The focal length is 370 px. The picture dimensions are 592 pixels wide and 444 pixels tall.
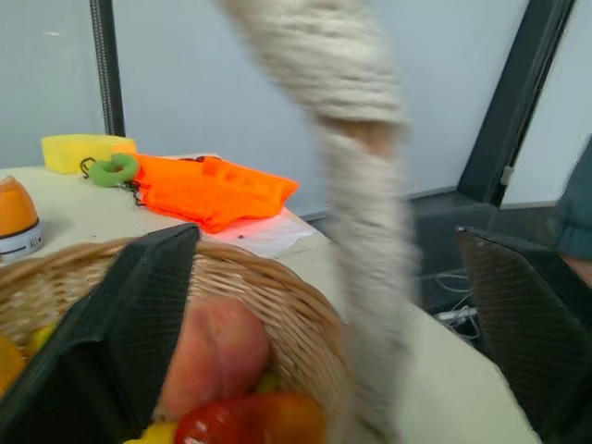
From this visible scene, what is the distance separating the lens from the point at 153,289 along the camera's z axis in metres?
0.072

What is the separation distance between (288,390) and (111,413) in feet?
0.525

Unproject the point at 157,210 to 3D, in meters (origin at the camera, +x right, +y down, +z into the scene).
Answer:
(-0.173, -0.014, 0.471)

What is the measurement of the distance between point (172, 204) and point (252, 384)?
1.033ft

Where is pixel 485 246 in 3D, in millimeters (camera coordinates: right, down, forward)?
(48, 6, 89)

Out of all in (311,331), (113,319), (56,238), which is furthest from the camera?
(56,238)

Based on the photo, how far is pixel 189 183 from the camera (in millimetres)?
515

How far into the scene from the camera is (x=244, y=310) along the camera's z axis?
0.214 m

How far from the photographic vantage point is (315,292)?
0.215 meters

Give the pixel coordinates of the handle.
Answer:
(362,138)

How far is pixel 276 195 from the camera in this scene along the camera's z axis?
539mm

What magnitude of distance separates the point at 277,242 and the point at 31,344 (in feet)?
0.899

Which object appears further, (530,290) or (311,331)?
(311,331)

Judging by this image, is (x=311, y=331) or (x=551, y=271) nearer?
(x=551, y=271)

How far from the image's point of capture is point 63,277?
0.230 m

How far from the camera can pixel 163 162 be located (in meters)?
0.562

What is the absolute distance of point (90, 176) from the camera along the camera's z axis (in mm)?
524
